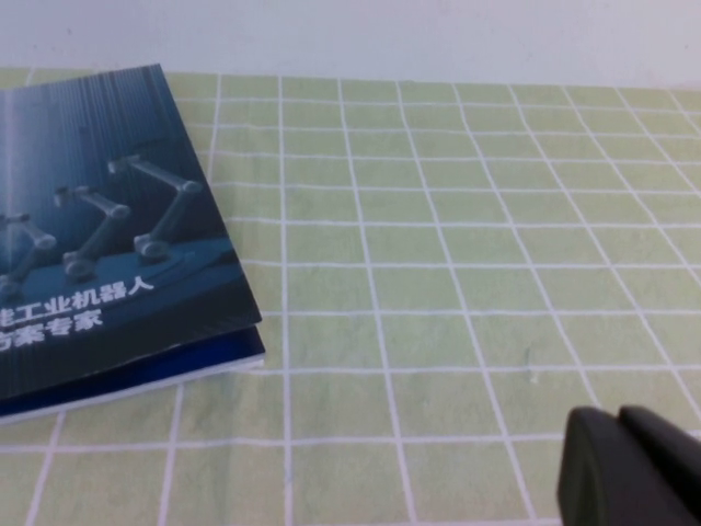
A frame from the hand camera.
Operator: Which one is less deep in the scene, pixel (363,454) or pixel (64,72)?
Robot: pixel (363,454)
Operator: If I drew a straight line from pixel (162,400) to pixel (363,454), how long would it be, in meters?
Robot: around 0.095 m
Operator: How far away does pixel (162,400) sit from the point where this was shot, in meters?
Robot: around 0.306 m
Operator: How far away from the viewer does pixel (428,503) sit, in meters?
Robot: around 0.282 m
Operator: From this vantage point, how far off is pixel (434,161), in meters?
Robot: around 0.486 m
